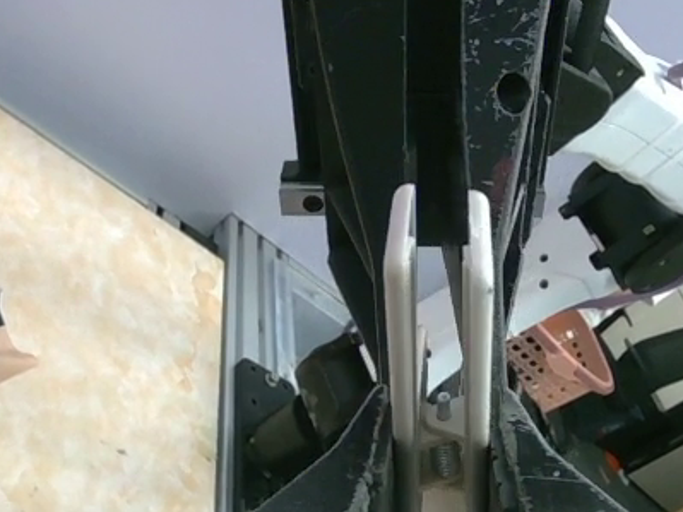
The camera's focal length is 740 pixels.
Camera-wise, pixel (250, 461) or pixel (654, 259), which is closer?
Pixel (654, 259)

For pixel (197, 187) and pixel (658, 274), whose distance to the camera is larger?
Pixel (197, 187)

Compute the depth of pixel (582, 141) in camera coordinates.
36.0 centimetres

How far is pixel (654, 259) to pixel (250, 461)?
36.5 centimetres

Depth of pixel (113, 430) from the viewer?
55.1 centimetres

Distance from pixel (113, 430) to pixel (582, 141)?
38.8 centimetres

Judge whether pixel (577, 276) lies more than 100 centimetres away from the camera. Yes or no?
No

